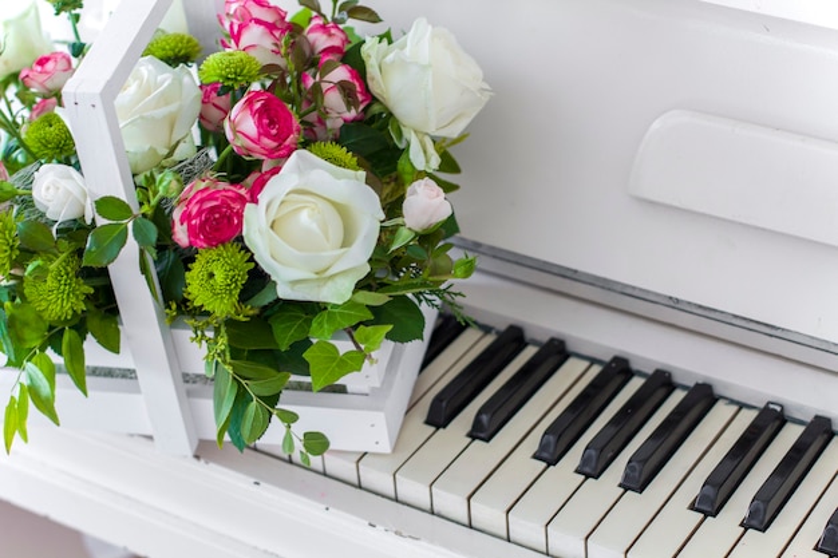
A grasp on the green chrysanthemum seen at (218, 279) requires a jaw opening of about 39 mm.
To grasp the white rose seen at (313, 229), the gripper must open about 77 mm.
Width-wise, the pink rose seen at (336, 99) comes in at 45 mm.
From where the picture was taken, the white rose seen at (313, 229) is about 994 mm away.
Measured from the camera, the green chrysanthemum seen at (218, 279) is 1023 mm away.
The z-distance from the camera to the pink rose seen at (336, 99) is 1084 mm.
